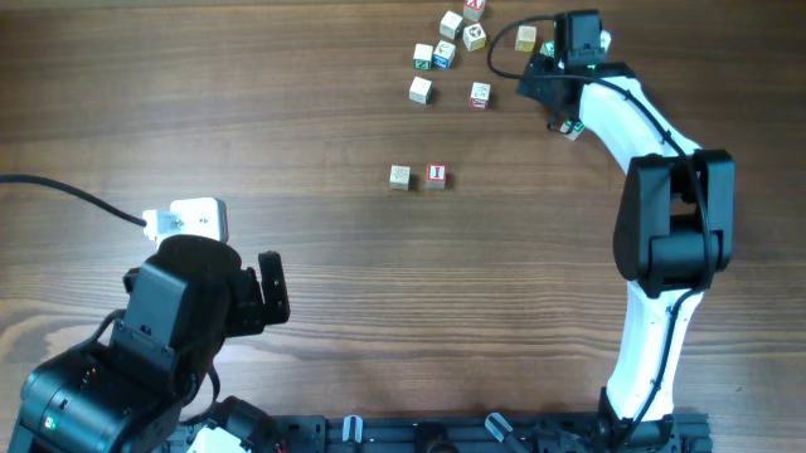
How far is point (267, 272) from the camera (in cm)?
53.7
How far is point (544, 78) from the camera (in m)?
0.879
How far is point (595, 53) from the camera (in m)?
0.750
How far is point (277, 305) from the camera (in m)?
0.543
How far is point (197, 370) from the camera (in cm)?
42.1
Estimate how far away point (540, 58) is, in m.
0.892
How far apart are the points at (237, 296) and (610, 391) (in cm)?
45.5
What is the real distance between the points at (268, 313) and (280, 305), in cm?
1.5
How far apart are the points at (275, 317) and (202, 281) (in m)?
0.165
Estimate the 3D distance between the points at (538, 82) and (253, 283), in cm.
57.1
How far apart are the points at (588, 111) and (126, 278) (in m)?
0.533
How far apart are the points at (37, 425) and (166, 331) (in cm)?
9.0
